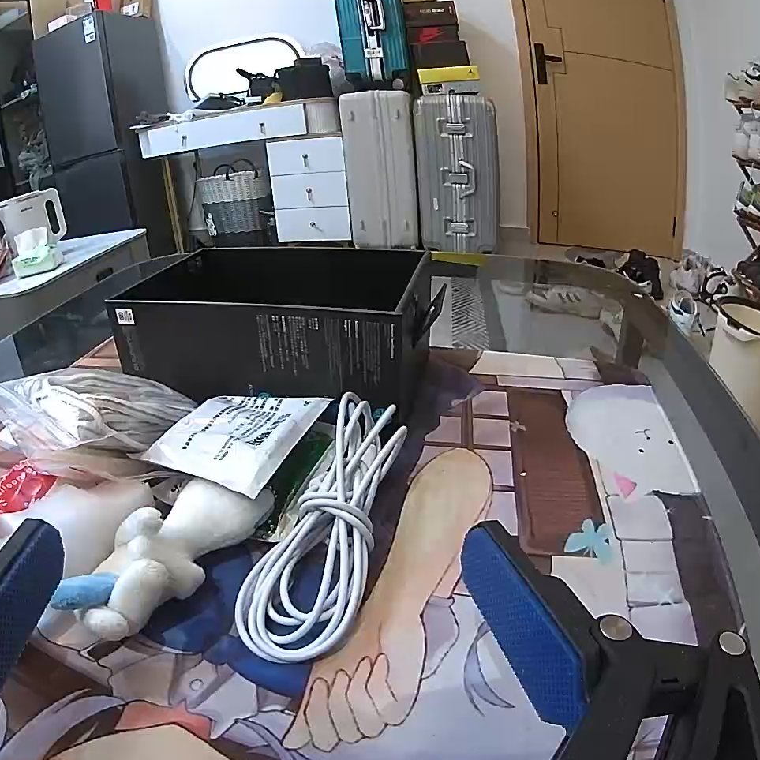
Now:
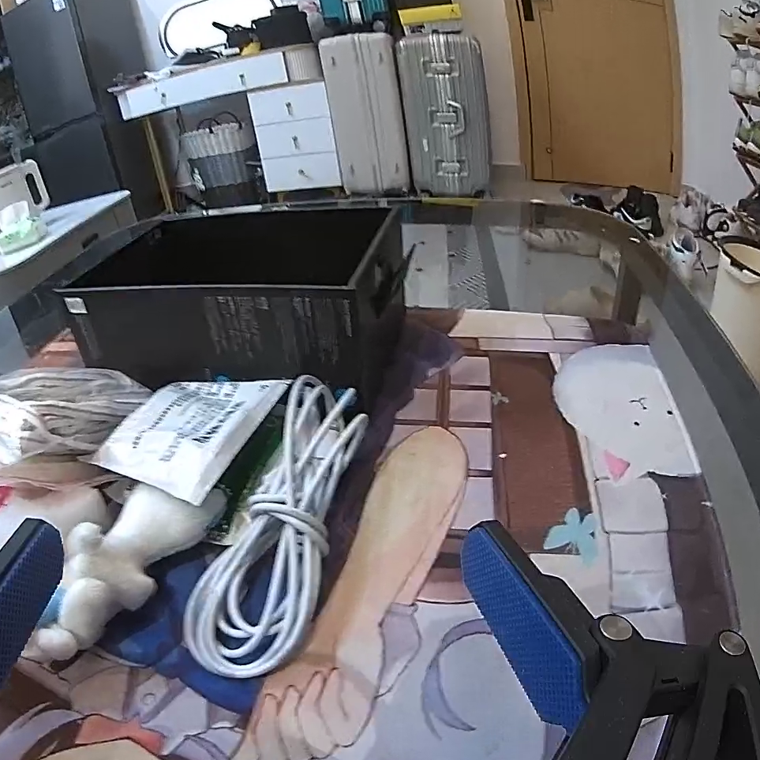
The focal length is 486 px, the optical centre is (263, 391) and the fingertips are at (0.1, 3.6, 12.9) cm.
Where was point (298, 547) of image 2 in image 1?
[348, 539]
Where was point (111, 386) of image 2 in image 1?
[156, 393]
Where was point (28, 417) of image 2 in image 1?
[86, 407]
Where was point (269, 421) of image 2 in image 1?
[311, 434]
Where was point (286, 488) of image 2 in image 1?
[337, 486]
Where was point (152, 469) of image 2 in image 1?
[206, 467]
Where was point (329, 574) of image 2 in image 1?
[373, 570]
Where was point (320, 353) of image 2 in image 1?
[363, 374]
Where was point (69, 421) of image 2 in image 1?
[123, 418]
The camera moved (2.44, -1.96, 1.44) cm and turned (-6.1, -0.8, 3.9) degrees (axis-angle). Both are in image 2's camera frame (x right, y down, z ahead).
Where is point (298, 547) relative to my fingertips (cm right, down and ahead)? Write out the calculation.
Match in image 1: (348, 539)
Lens distortion: small
Without the rotation = (348, 539) rotated by (6.1, 0.8, -3.9) degrees = (361, 478)
Disparity in y = 478 - 547 = -69 px
Pixels from centre = 478 - 391 = 87 px
Depth = (focal length * move down - pixels from centre * move ahead) / disparity = (486 * (-1.96) - 87 * 1.44) / (-69) = (-952.56 - 125.28) / (-69) = -1077.84 / (-69) = 15.6 cm
Right of the camera ≈ 1.2 cm
Down from the camera ≈ 5.3 cm
From the fingertips = (right, down, depth) - fingertips = (1.2, 5.3, 15.6) - (0.1, 3.6, 12.9) = (1.1, 1.7, 2.7) cm
Would the fingertips close on that exact spot? no
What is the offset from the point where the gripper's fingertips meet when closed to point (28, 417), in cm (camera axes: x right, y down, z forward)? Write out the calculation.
Match in image 1: (86, 407)
Lens distortion: too large to triangulate
Depth by eye ≈ 18.3 cm
Right of the camera ≈ -9.7 cm
Down from the camera ≈ 1.1 cm
From the fingertips = (right, down, depth) - fingertips = (-9.7, 1.1, 18.3) - (0.1, 3.6, 12.9) = (-9.8, -2.5, 5.4) cm
Would the fingertips close on that exact spot? no
